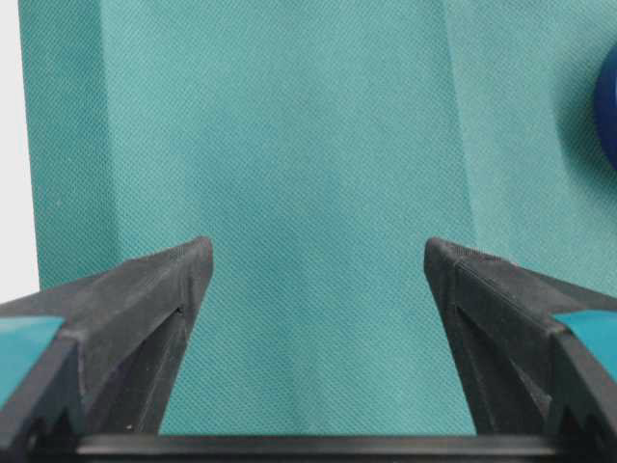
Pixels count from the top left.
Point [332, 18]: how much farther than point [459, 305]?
3.3 inches
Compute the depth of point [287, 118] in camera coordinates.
8.6 inches
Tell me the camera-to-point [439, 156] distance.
8.5 inches
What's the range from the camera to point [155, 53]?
8.7 inches
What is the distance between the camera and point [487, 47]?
8.6 inches
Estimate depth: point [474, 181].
8.4 inches
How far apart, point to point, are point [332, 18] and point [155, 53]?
2.6 inches
